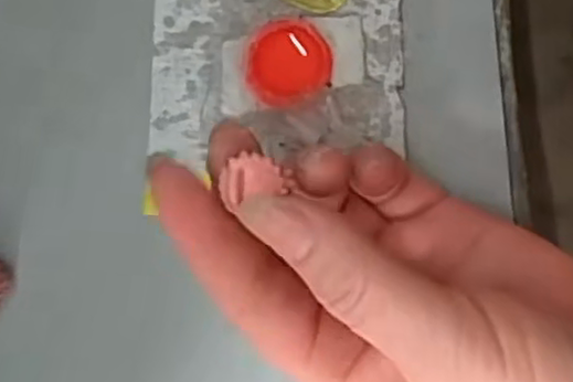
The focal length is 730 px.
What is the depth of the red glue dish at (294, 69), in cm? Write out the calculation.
Endpoints: (244, 64), (333, 64)
Actual size ≈ 3.1 cm
Apparent size = 333 - 244 = 89 px
Distance from the camera = focal length · actual size / apparent size = 730 · 3.1 / 89 = 25.4 cm
